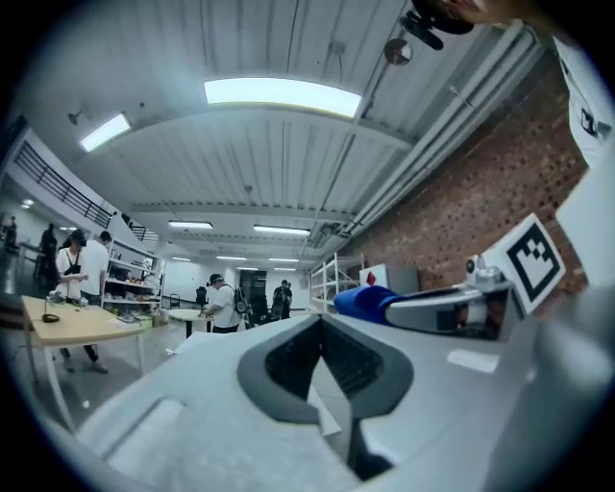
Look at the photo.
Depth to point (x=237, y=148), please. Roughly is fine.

5 ft

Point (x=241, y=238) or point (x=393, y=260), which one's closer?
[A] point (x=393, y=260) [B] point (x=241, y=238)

A

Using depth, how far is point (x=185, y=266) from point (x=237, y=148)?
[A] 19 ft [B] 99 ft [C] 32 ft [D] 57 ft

A

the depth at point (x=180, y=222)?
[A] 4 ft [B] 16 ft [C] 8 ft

C

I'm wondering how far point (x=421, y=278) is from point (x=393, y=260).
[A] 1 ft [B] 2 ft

B

